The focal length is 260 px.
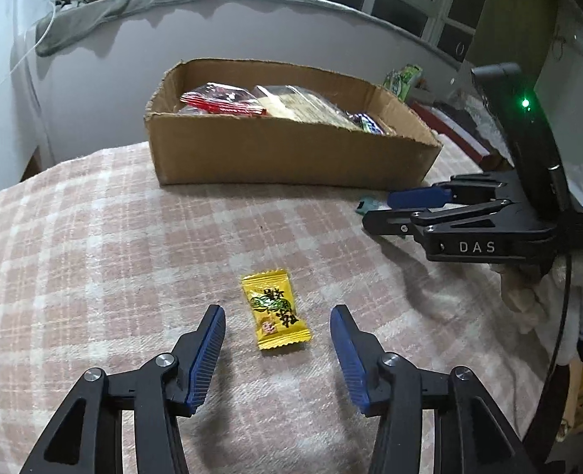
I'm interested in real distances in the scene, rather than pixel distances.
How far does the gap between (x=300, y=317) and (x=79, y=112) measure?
677 millimetres

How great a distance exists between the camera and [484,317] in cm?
16.5

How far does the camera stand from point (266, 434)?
9.6 cm

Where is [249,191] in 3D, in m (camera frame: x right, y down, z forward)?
(-0.033, -0.036, 0.198)

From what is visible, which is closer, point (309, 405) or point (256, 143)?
point (309, 405)

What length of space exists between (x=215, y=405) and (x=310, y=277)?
9.6cm

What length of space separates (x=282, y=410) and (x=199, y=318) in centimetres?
6.7

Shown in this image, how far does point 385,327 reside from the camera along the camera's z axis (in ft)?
0.485

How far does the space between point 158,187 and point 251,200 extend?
3.01 inches

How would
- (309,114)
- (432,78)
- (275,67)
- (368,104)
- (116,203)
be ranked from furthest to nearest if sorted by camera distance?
(432,78) → (368,104) → (275,67) → (309,114) → (116,203)

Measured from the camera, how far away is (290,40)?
1.749 feet

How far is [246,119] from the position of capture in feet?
0.493

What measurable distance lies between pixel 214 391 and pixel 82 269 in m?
0.115

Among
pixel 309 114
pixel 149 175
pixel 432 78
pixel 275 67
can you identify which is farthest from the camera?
pixel 432 78

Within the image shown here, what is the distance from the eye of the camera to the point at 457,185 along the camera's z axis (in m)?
0.179

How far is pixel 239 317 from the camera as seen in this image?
135 millimetres

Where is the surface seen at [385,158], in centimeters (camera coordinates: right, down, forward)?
(7.9, -6.6, 19.8)

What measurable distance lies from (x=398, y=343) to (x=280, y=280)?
0.085 metres

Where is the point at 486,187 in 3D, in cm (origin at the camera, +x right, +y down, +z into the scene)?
(15.3, -4.0, 15.4)

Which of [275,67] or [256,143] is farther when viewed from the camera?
[275,67]

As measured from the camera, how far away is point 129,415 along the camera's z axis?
8.5 cm

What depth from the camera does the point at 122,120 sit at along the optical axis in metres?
0.493

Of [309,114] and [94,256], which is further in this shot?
[309,114]
